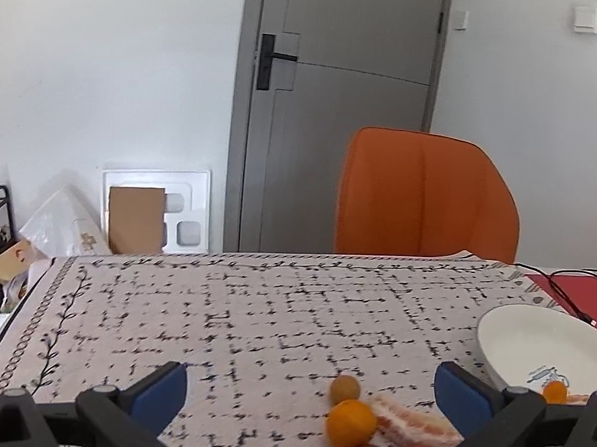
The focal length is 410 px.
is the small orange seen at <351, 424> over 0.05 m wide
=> No.
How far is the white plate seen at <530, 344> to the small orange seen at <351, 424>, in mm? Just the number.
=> 263
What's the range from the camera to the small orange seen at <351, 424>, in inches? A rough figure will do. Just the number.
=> 11
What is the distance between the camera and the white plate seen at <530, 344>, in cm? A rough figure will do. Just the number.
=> 41
